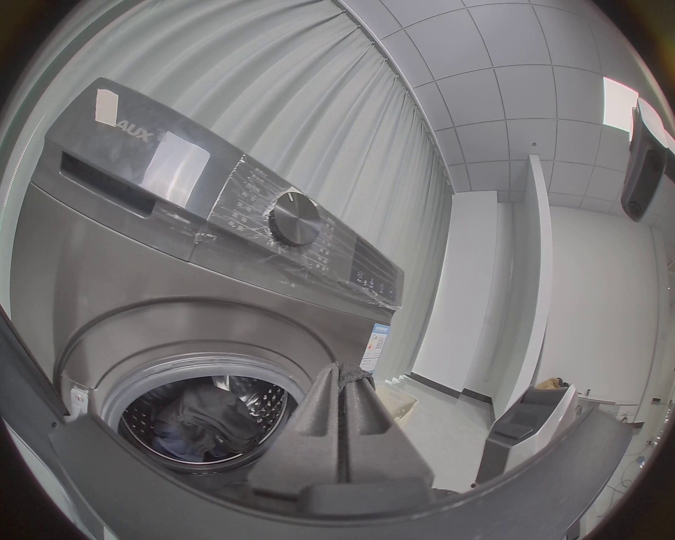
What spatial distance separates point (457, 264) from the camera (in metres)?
2.268

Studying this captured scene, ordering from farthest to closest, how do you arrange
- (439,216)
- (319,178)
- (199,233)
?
(439,216), (319,178), (199,233)

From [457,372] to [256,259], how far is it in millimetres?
2630

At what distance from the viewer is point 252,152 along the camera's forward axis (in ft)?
2.028

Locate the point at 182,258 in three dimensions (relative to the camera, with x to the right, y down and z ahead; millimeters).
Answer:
(-131, -10, 127)

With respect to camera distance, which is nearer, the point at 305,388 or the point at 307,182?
the point at 305,388

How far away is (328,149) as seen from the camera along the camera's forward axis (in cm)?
86.4

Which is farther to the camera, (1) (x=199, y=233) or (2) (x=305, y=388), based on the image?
(2) (x=305, y=388)

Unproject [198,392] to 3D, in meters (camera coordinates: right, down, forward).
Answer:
(-0.304, 0.271, 0.295)

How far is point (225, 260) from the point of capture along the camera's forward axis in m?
0.152

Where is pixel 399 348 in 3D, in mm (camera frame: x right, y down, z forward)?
(670, 833, 1783)

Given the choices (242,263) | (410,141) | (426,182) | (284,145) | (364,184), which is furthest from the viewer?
(426,182)

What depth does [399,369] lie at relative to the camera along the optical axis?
1903 millimetres

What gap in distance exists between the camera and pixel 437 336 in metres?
2.130

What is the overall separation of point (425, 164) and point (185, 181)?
7.237 ft

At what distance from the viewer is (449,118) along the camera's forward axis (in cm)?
146.4

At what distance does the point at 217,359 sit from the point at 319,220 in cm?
19.1

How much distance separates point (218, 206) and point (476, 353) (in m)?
2.797

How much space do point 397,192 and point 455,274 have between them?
1609mm

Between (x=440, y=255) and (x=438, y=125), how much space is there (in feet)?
5.456

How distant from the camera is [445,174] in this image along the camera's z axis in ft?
7.389

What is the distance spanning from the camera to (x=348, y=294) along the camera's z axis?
0.878ft
